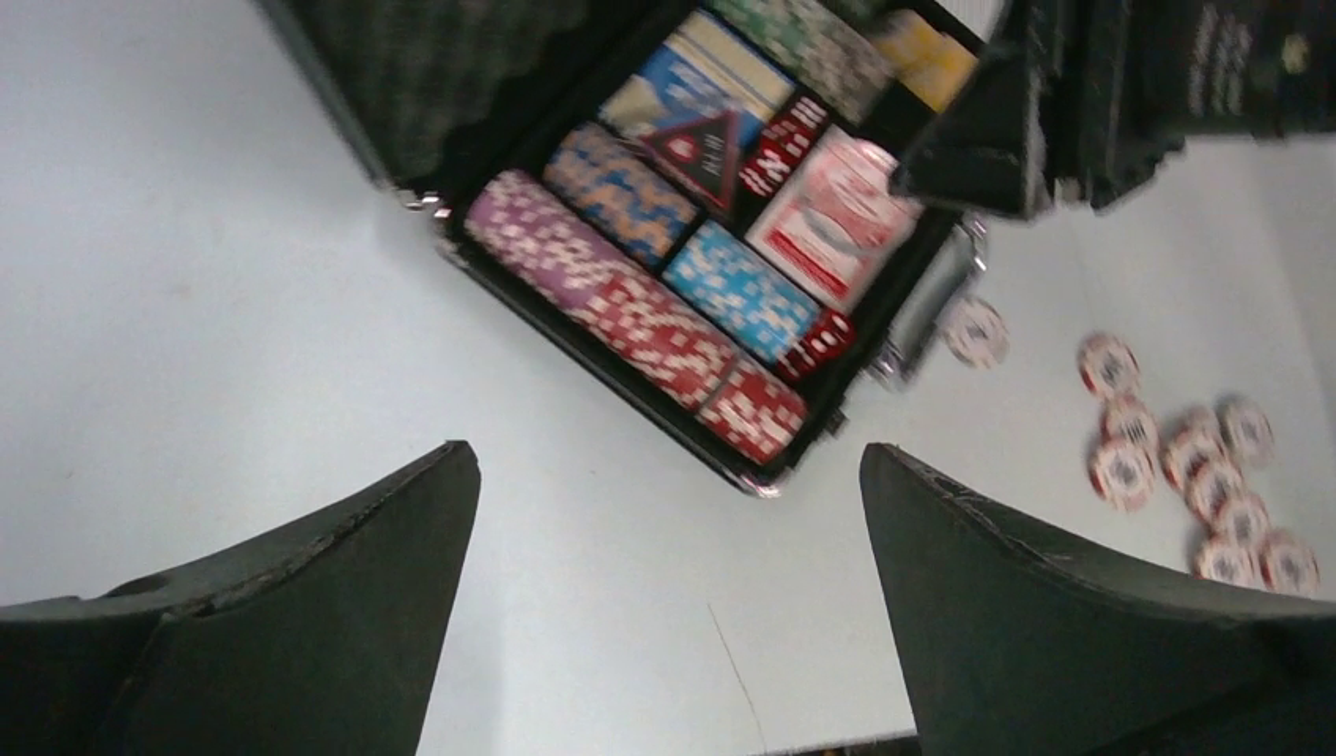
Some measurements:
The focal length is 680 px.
<question>Teleop here, how wide is the white chip at (976, 334) so I can set the jaws? Tell me briefly.</question>
<answer>The real width of the white chip at (976, 334) is roughly 4.1 cm.</answer>
<question>What distance separates the white chip at (976, 334) from the camera? Tell me briefly.</question>
<answer>Looking through the camera, the white chip at (976, 334) is about 39.6 cm away.</answer>
